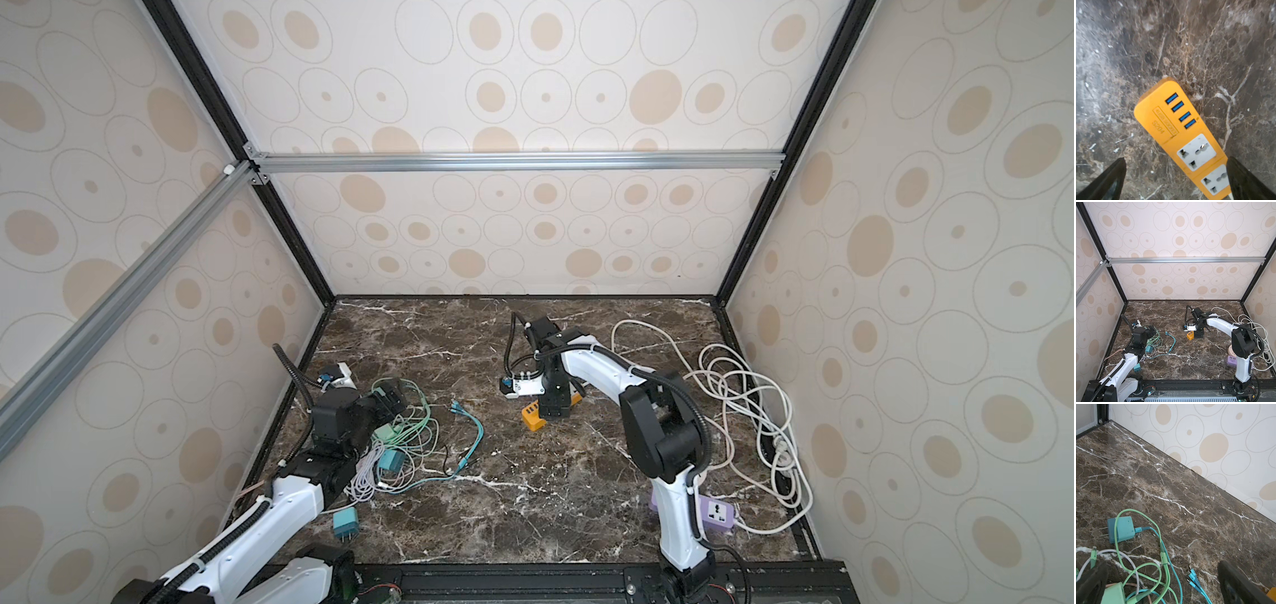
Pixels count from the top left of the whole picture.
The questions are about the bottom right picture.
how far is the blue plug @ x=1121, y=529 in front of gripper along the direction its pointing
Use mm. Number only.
109
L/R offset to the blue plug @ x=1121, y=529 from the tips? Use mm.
left by 75
